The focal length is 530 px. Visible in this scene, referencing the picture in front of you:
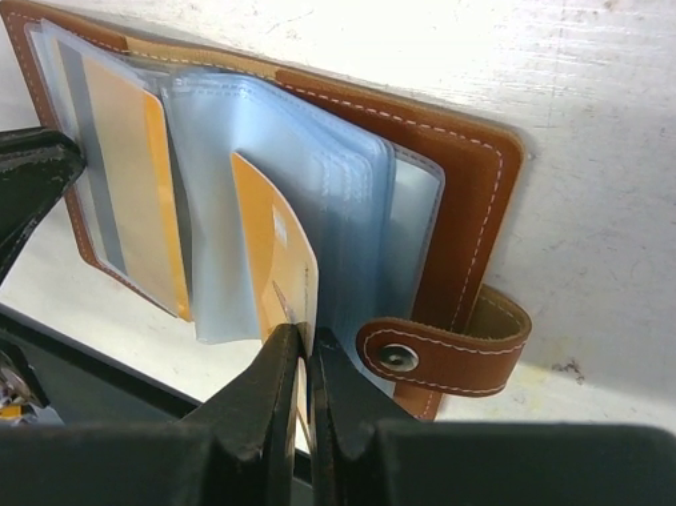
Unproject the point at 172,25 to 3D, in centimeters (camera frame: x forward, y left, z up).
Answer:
(13.1, 4.1, 5.7)

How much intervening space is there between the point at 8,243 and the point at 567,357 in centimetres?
17.3

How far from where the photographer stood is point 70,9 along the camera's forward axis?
145mm

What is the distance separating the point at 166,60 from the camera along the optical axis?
5.31 inches

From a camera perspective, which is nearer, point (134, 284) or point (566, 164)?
point (566, 164)

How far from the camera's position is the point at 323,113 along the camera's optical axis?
11.9 cm

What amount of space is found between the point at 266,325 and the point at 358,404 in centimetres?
9.4

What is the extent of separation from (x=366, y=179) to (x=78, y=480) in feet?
0.309

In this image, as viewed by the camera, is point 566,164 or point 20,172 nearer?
point 566,164

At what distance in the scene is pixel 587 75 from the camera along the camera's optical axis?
0.305 feet

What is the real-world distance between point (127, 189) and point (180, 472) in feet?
0.493

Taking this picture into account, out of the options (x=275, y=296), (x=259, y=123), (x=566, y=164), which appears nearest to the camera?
(x=566, y=164)

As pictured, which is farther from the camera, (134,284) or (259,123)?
(134,284)

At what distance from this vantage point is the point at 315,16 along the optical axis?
0.111 m

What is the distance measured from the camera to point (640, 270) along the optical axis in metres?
0.109

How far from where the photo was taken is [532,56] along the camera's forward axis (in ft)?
0.314

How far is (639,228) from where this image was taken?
0.341 feet

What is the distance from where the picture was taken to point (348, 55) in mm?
112

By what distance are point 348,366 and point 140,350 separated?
0.613 feet

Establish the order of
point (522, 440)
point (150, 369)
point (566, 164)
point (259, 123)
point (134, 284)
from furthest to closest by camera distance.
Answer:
point (150, 369) > point (134, 284) > point (259, 123) > point (566, 164) > point (522, 440)

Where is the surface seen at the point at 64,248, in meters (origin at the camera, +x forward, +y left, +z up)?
(0.235, 0.126, 0.002)

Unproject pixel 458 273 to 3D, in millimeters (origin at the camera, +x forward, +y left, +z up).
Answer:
(127, -29, -5)

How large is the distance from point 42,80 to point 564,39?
0.495 feet
